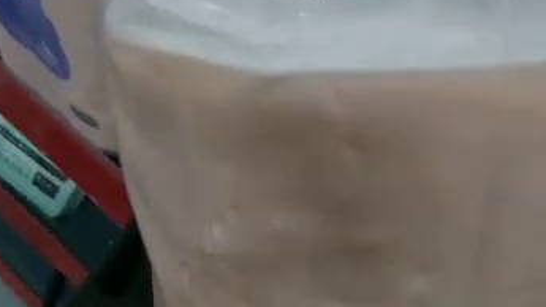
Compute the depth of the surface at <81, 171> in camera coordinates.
The distance from the camera to the surface at <81, 171> is 0.422 meters.
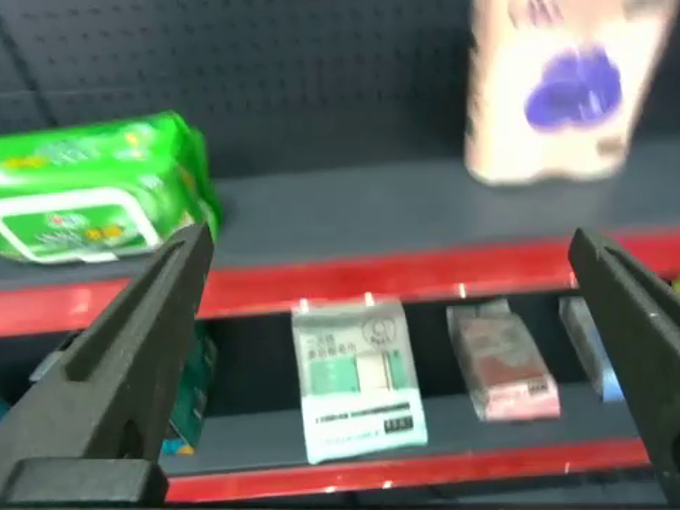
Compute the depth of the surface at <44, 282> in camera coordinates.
The distance from the camera to the surface at <44, 282> is 0.440 meters.
